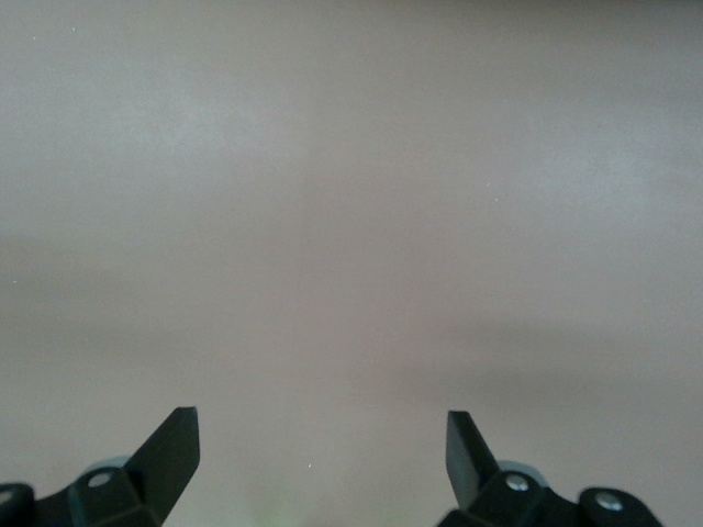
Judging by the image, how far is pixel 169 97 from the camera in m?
0.575

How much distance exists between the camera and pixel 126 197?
0.595 meters

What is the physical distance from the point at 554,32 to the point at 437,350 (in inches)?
18.06

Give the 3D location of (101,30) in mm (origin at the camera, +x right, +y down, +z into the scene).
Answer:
(-339, -315, 564)

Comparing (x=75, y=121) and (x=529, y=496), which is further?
(x=75, y=121)

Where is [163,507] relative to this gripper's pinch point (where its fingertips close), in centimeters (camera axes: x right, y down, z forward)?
(-4.4, 1.0, -4.2)

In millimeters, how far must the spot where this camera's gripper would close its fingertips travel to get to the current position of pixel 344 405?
492

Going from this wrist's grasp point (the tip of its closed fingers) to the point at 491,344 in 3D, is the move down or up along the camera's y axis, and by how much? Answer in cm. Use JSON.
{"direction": "down", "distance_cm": 5.5}

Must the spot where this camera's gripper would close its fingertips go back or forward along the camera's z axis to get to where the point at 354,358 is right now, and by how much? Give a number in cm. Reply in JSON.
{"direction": "forward", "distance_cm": 45.8}

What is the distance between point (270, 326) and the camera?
61.8 cm

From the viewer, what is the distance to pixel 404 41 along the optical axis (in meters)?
0.560

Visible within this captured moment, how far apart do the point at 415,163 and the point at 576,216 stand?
23.6 cm

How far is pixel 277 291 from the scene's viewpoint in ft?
2.004

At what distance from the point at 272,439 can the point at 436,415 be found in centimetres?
24.9

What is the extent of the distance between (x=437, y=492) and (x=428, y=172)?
481 millimetres

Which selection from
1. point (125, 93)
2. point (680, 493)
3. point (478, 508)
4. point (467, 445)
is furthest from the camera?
point (680, 493)

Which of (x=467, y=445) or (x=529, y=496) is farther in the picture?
(x=467, y=445)

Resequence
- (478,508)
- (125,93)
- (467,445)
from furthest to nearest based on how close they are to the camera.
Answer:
(125,93), (467,445), (478,508)

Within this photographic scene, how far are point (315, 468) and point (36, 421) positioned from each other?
43.4cm

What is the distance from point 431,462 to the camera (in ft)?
2.105

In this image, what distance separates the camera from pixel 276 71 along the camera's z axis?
1.864 ft

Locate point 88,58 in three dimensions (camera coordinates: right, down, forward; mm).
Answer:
(-360, -280, 570)

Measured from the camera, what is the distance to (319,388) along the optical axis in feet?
2.065

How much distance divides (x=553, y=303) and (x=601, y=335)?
87 mm

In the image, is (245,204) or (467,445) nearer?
(467,445)

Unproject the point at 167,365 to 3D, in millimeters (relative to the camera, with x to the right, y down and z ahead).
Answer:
(-278, 149, 629)

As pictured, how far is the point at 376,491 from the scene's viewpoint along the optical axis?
65.0cm
